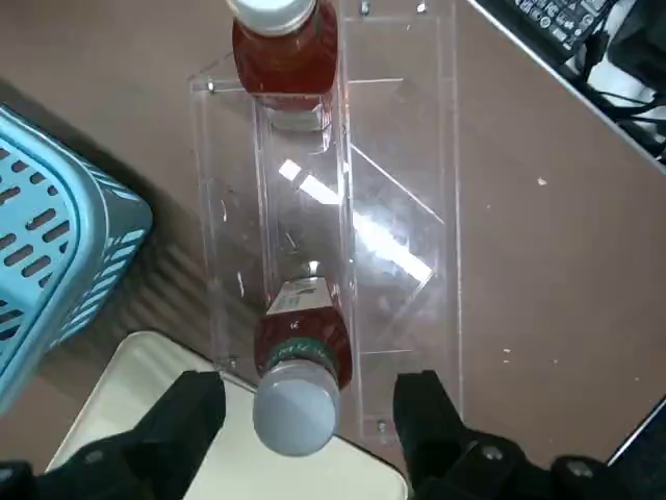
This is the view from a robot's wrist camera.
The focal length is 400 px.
**Which one is more in the foreground, the spot at (297, 127) or the spot at (21, 446)? Return JSON.**
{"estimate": "spot at (297, 127)"}

**Tell me if the spot at (480, 406) is beyond 90 cm from the camera. Return JSON.**
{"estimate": false}

**The spot at (77, 97): more than 20 cm from the lens or not? Return JSON.**
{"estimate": true}

**distance from the spot at (480, 406) to the spot at (77, 97), in cm? Return JSON.**
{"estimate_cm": 57.0}

**How far from the spot at (175, 213) is the spot at (297, 127), in cm? Return JSON.**
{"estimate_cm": 17.4}

